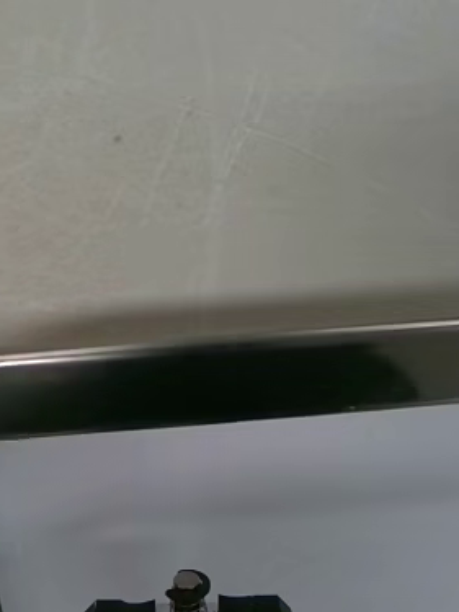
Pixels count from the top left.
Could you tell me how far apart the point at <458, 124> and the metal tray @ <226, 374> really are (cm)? 5.9 cm
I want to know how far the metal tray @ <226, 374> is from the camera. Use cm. 8.1 cm
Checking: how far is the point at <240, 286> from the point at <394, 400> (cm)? 3.5 cm
